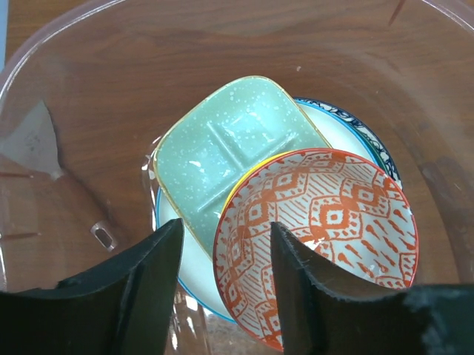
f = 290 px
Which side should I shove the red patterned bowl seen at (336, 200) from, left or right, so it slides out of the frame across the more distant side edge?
right
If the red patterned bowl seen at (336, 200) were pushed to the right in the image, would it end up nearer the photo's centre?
no
